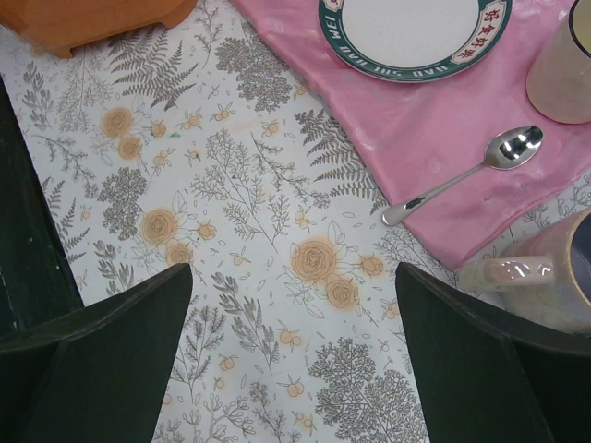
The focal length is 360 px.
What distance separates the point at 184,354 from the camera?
353 millimetres
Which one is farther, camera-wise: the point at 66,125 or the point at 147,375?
the point at 66,125
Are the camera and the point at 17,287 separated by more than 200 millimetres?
yes
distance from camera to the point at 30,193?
424 millimetres
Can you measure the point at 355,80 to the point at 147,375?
355 millimetres
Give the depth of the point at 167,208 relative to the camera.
394 millimetres
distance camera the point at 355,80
381 millimetres
